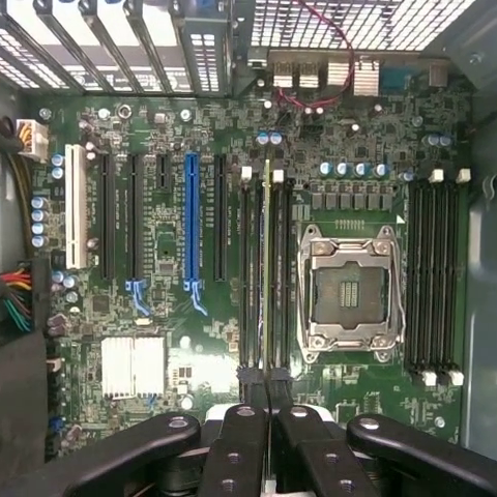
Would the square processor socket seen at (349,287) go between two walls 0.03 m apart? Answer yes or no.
No
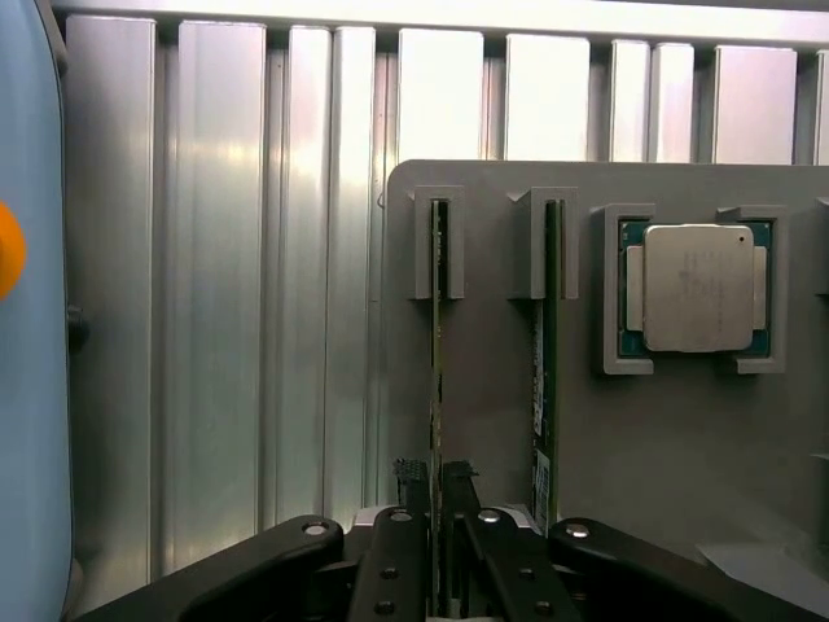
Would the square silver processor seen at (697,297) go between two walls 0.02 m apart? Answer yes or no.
No
